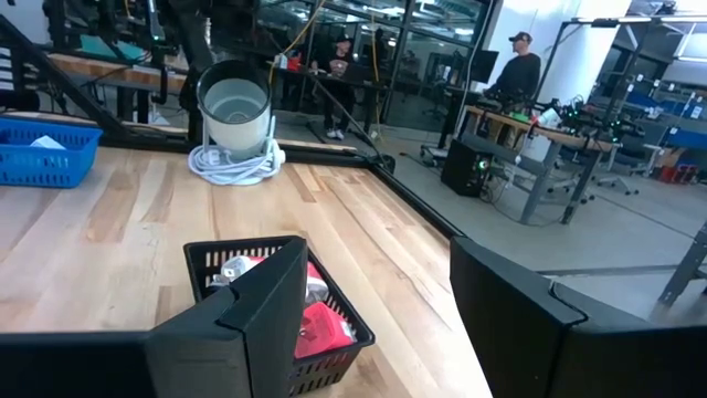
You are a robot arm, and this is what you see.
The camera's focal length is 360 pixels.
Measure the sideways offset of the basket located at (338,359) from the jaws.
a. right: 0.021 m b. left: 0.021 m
b
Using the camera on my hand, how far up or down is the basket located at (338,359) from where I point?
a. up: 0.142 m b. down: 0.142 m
b
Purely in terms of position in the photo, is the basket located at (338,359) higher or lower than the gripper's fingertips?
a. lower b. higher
a
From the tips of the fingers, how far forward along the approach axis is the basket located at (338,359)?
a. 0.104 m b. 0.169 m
a
